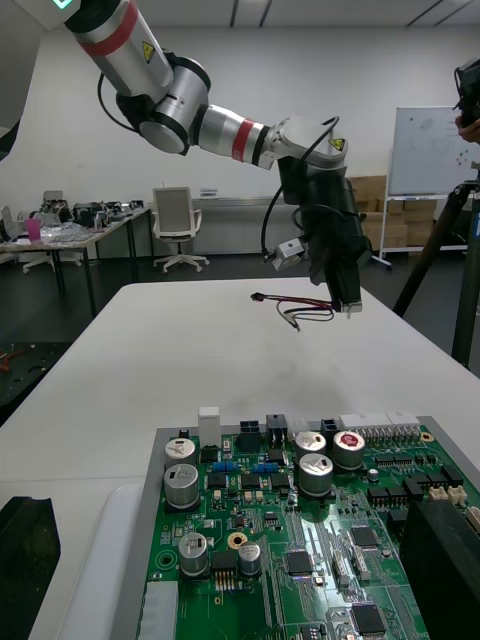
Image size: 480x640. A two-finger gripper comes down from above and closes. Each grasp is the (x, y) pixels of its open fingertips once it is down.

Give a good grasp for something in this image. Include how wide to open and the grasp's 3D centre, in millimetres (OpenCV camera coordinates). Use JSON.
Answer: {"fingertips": [[258, 469], [370, 487]], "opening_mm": 61, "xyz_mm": [43, 86, 214]}

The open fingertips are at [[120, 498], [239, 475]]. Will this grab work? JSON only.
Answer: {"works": true}

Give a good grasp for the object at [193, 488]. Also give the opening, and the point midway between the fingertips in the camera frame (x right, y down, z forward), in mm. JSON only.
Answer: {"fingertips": [[144, 500], [220, 487]], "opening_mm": 40, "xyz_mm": [-27, 91, 206]}

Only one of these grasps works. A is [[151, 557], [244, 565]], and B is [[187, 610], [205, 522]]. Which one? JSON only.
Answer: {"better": "B", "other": "finger_hits_object"}

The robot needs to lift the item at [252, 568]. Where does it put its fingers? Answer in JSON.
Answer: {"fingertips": [[131, 560], [308, 559]]}

